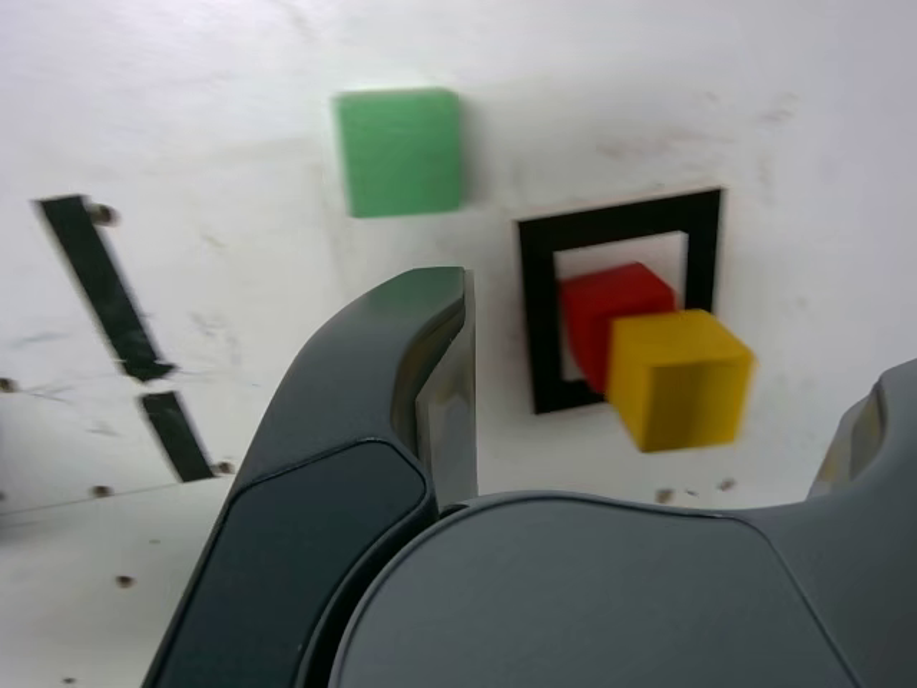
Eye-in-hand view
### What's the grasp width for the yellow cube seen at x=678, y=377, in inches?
2.1 in

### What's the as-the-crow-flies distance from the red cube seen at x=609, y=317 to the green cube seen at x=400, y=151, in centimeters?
10.6 cm

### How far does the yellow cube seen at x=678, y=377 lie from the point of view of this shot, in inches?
7.8 in

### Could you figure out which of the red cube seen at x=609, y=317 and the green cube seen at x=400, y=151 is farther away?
the red cube

